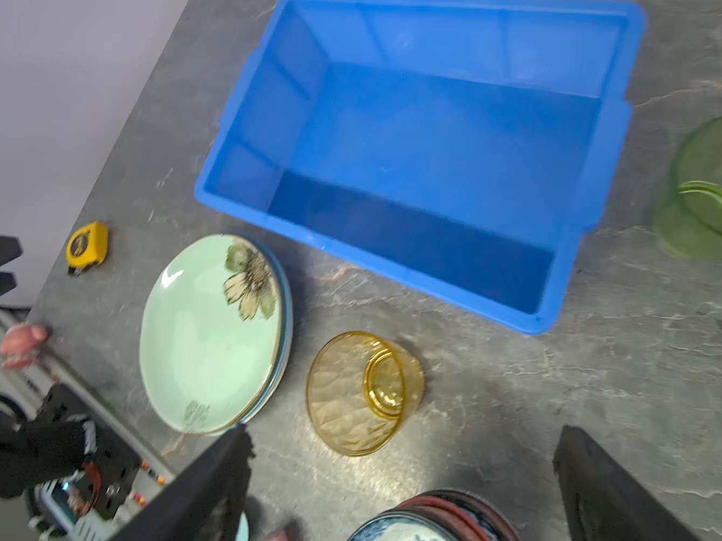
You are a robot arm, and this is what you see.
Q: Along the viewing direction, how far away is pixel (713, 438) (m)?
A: 0.250 meters.
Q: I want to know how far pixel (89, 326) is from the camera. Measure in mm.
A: 584 millimeters.
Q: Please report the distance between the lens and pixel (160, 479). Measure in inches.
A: 18.7 inches.
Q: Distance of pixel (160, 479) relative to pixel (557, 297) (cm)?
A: 48.4 centimeters.
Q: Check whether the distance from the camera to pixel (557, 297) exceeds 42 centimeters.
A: No.
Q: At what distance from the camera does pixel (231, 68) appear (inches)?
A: 22.3 inches.
